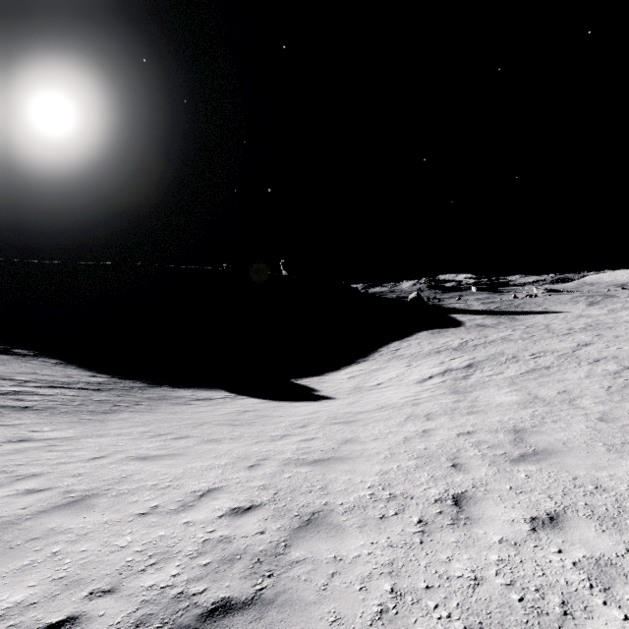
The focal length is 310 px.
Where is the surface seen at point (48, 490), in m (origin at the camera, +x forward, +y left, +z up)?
(5.76, 4.87, -3.23)

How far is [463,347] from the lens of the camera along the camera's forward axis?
28.5m

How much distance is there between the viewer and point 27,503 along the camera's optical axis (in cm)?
526

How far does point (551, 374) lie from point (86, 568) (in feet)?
55.9

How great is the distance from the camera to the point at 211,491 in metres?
5.58

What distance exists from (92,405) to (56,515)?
12.9 meters

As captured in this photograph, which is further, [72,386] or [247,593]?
[72,386]

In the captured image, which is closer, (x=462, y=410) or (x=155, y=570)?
(x=155, y=570)

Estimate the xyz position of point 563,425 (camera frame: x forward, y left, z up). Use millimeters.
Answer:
(7668, -6074, -2696)

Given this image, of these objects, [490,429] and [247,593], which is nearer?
[247,593]

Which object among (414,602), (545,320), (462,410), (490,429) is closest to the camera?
(414,602)

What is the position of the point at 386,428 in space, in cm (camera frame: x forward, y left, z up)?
(958, -220, -346)

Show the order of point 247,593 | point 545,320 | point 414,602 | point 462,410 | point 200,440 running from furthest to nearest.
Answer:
point 545,320 → point 462,410 → point 200,440 → point 247,593 → point 414,602

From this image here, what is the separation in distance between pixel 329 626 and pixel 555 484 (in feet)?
13.6

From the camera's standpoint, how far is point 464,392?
13.5 m

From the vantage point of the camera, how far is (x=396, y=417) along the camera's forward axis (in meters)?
10.8

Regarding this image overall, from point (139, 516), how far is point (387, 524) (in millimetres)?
3713

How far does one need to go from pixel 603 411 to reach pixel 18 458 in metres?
15.1

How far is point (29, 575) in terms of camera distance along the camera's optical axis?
3531 millimetres

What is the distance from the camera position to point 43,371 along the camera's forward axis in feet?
72.3

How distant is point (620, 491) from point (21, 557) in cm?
794

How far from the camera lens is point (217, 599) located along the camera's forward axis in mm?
3074

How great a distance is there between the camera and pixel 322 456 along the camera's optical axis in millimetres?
7270
